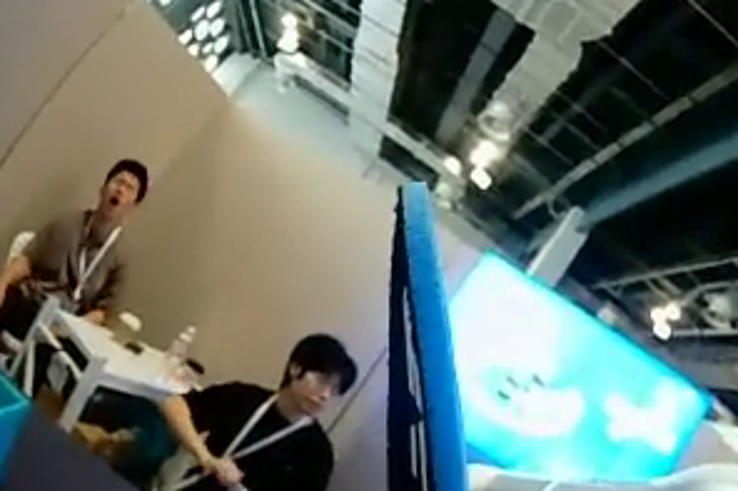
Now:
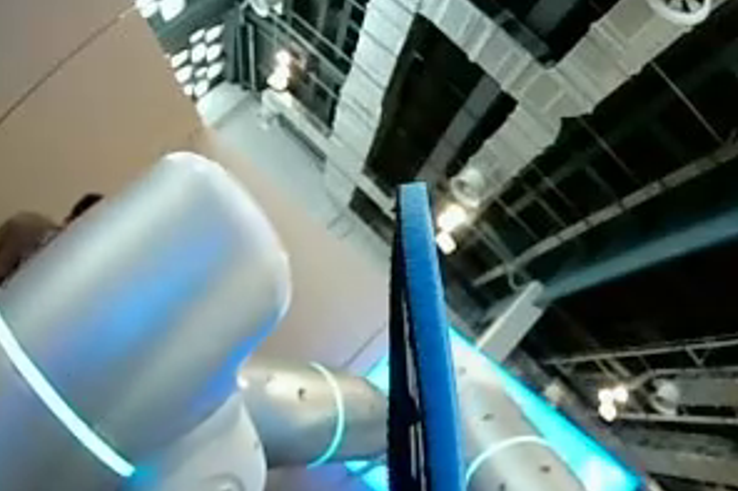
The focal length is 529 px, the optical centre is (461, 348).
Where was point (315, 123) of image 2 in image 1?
[332, 79]
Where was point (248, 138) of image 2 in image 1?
[266, 103]
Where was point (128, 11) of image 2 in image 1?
[133, 2]
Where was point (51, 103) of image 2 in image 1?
[68, 106]
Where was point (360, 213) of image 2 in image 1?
[390, 159]
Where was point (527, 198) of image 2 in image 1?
[557, 125]
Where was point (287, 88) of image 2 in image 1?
[299, 49]
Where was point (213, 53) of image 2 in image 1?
[216, 28]
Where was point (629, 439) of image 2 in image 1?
[685, 356]
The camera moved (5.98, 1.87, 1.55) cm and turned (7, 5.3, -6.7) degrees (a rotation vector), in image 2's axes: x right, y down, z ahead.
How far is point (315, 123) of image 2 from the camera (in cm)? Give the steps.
Match in image 1: (332, 79)
Lens distortion: too large to triangulate
Estimated depth ≈ 731.5 cm
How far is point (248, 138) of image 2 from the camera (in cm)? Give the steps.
Match in image 1: (266, 103)
Lens distortion: too large to triangulate
Estimated depth ≈ 741.4 cm
